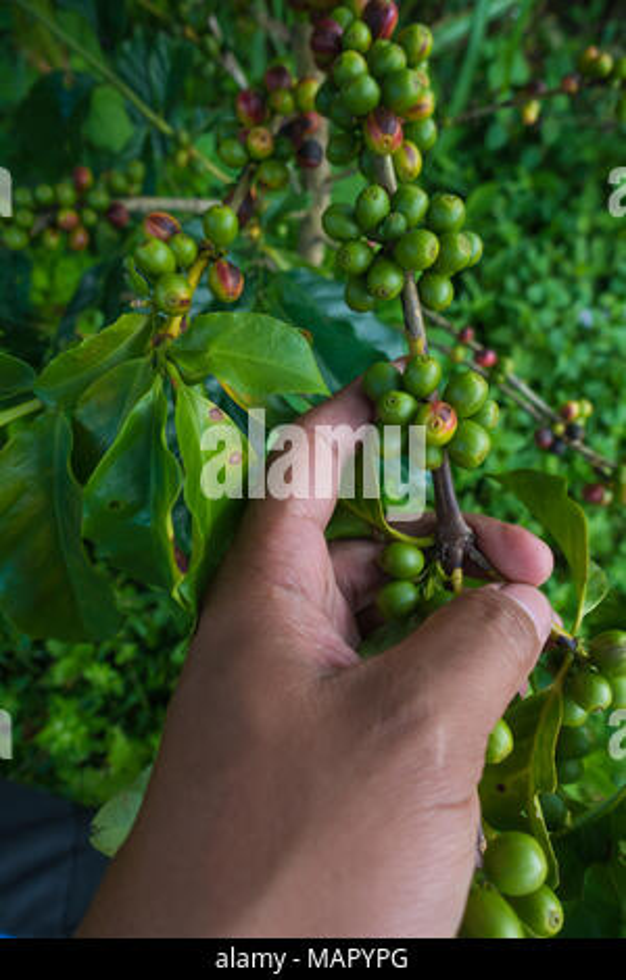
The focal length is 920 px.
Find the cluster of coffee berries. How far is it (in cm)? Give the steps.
Pixel: (274, 128)
Edge pixels: (255, 180), (295, 80)
Size in the image = √((295 - 255)² + (180 - 80)²) = 108 px
Real size ≈ 4.3 cm
Distance from the camera = focal length · real size / size in the image = 920 · 4.3 / 108 = 36.6 cm
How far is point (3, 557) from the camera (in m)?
0.30
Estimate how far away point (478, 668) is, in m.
0.26
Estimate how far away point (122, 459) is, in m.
0.27
